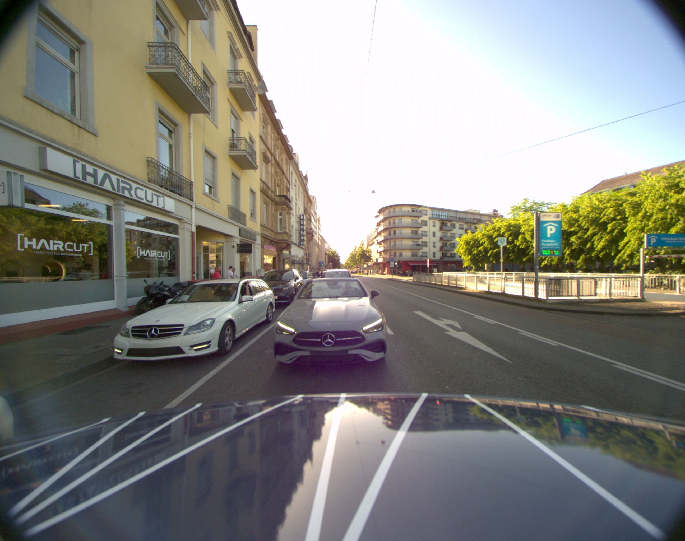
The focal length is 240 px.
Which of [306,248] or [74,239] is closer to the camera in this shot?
[74,239]

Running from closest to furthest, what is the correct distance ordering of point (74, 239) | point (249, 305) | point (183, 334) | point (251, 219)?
point (183, 334) → point (249, 305) → point (74, 239) → point (251, 219)

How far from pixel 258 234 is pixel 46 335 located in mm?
14150

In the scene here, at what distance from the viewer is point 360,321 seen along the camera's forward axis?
386 centimetres

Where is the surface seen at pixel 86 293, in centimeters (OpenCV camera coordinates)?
(-701, 56, 655)

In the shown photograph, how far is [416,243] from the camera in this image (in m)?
61.3

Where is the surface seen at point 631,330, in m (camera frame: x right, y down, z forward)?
(8.06, 1.59, 6.75)

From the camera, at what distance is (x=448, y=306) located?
426 inches

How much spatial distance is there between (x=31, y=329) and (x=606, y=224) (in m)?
30.0

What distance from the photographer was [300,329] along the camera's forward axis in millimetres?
3607

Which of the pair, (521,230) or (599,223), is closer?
(599,223)

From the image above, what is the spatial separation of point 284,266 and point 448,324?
1019 inches

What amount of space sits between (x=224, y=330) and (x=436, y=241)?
223ft

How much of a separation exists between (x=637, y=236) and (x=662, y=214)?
7.96 ft

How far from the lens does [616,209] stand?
698 inches

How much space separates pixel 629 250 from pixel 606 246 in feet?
8.97

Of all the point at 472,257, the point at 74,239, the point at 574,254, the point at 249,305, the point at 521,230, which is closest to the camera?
the point at 249,305

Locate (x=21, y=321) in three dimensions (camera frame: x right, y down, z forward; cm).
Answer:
(-697, 104, 520)

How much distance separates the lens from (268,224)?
21.9m

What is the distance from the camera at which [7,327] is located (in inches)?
196

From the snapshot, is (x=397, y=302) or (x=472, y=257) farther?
(x=472, y=257)

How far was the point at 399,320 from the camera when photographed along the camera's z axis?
7.82m

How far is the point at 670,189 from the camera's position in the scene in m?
13.4
